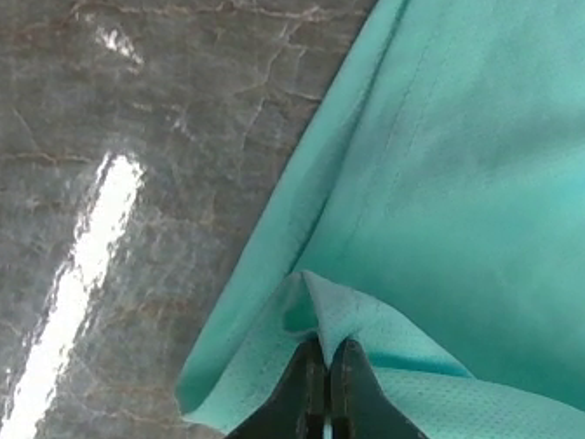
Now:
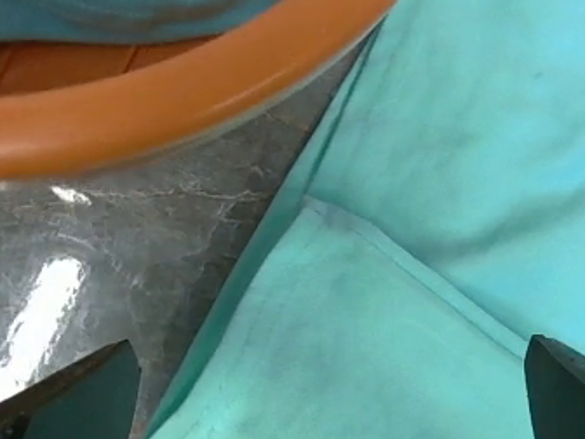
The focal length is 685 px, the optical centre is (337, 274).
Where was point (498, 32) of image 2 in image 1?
out of view
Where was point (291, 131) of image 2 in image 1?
out of view
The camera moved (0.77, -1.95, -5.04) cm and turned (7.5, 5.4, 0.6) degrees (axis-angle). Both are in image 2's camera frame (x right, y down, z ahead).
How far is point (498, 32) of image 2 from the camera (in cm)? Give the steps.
In image 1: out of view, so can't triangulate
Depth ≈ 27.1 cm
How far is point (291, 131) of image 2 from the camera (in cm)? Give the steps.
In image 1: out of view, so can't triangulate
Depth ≈ 25.3 cm
